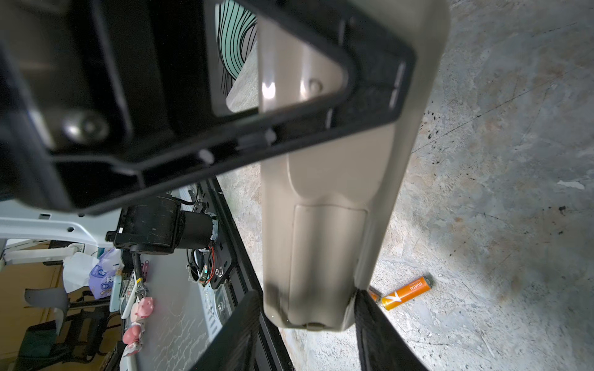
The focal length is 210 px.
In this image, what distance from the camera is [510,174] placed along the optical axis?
15.8cm

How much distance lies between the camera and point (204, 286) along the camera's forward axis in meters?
0.376

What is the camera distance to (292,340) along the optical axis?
0.245 m

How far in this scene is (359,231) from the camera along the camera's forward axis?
0.232ft

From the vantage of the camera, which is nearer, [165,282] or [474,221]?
[474,221]

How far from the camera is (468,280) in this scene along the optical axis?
159mm

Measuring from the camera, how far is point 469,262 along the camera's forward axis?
0.161m

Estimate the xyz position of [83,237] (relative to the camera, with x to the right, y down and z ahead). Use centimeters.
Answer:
(-27.7, 6.4, 26.0)

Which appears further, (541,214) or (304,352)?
(304,352)

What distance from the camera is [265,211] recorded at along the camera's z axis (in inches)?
2.96

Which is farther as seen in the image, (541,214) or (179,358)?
(179,358)

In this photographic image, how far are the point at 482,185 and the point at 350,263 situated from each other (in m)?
0.156

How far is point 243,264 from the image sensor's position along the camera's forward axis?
33.4 cm

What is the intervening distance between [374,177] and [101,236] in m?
0.358

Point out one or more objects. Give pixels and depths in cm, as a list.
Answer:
- remote [328,244]: 7.3 cm
- batteries [406,294]: 17.7 cm

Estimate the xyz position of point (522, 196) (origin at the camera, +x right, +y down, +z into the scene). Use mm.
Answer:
(157, 9, 151)

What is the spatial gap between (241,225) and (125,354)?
46.8 cm

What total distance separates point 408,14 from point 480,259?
7.06 inches
